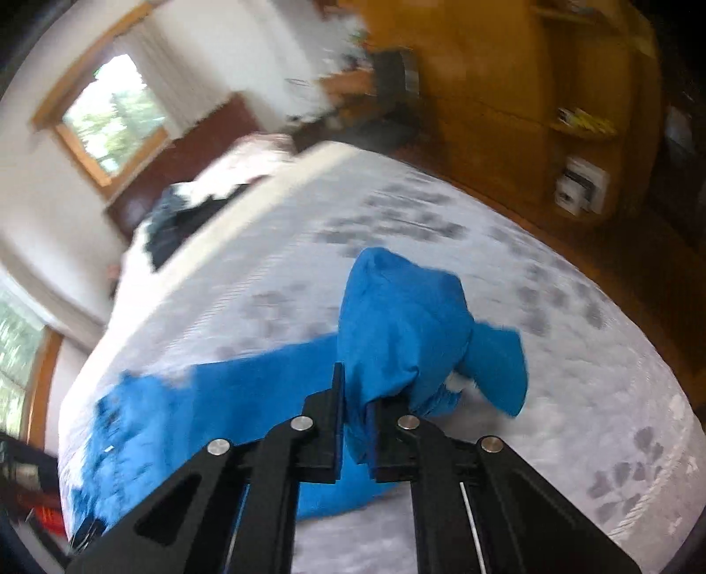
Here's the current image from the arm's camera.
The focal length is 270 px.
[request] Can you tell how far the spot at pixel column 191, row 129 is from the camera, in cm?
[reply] 178.5 centimetres.
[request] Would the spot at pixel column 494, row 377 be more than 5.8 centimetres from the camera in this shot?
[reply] Yep.
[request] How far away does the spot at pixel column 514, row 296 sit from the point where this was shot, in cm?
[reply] 20.3 centimetres.
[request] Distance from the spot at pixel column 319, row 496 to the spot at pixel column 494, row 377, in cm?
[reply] 14.7 centimetres.
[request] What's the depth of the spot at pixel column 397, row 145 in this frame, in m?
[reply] 1.435 metres.
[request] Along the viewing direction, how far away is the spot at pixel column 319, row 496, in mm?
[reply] 158 millimetres.
